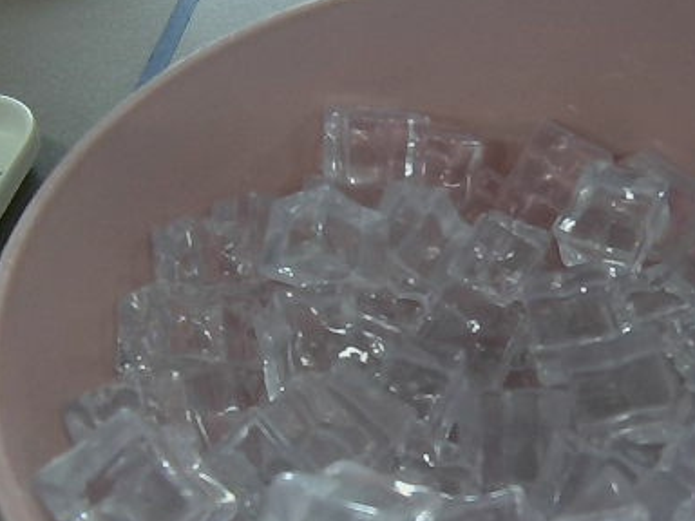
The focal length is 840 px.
Determine whether the point at <447, 409> is positioned at a distance of less than 50 cm from the camera. -> Yes
In this image, is the point at <69, 313> over 9.7 cm away from the camera? -> Yes
What distance is there between the point at <69, 313> and the point at <261, 494>, in cm? Leave out the unit. -> 5.6
Which one is closer up, the point at <261, 494> or the point at <458, 190>? -> point at <261, 494>
Measure how far the point at <447, 409> and the point at <254, 344> are from each other. Use cm. Leave out the unit. -> 5.0
What's the range from the camera to the point at <637, 371>, in cm? Leave out the unit. -> 19.2
Tell me if the point at <254, 344> is beyond 10 cm from the camera. -> Yes
I'd like the distance from the camera to the point at <174, 389>. Use cm. Leave out the unit. -> 18.5
